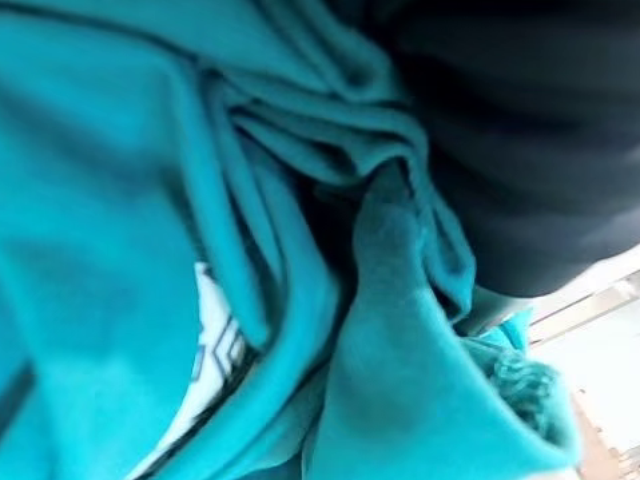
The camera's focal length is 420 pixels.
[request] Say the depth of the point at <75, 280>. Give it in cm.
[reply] 6.3 cm
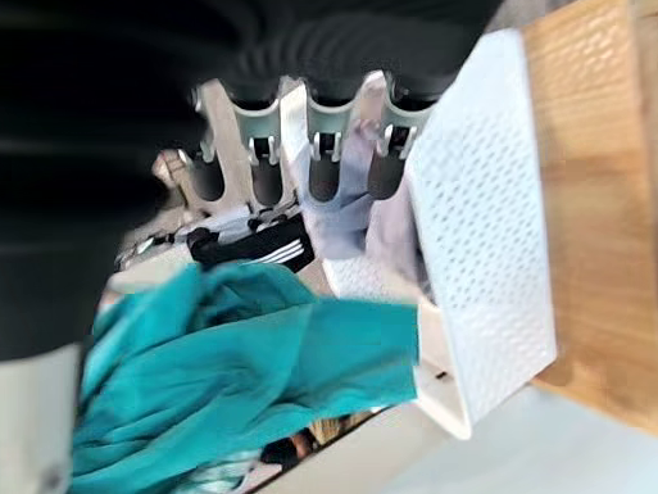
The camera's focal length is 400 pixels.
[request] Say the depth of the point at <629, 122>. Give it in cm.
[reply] 30.3 cm
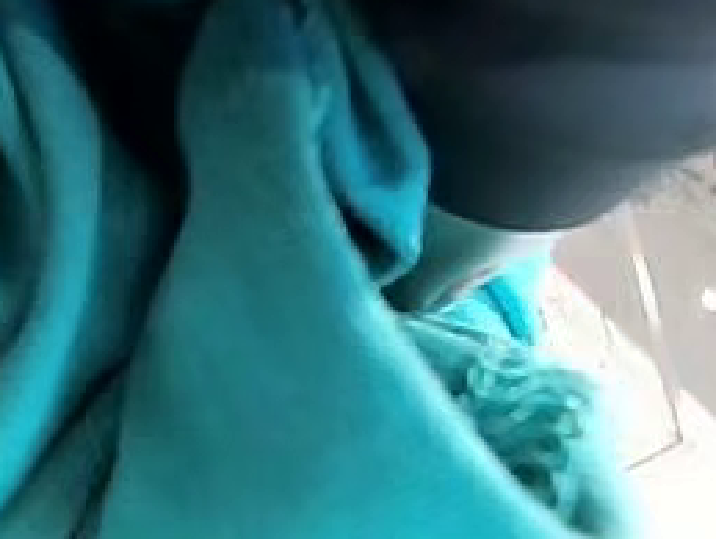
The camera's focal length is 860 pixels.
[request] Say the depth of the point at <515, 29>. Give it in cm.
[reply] 7.1 cm
